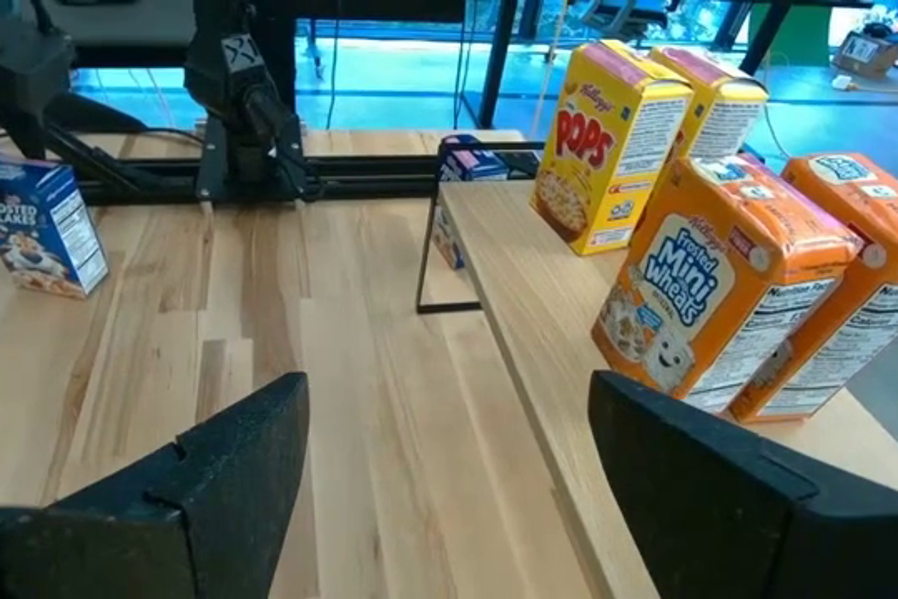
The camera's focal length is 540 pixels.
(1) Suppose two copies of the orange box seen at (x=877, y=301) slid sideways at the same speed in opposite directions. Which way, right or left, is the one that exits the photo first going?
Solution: Right
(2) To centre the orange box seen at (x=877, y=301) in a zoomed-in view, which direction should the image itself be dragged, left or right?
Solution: Left
